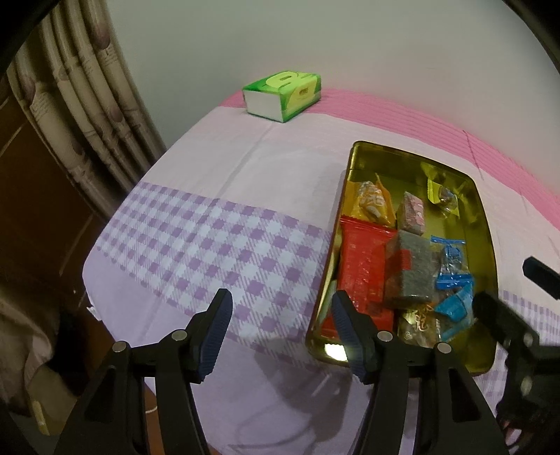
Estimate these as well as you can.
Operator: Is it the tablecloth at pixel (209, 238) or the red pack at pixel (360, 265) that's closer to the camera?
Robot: the red pack
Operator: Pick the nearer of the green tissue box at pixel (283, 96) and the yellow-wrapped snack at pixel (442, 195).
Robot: the yellow-wrapped snack
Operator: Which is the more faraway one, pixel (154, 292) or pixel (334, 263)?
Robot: pixel (154, 292)
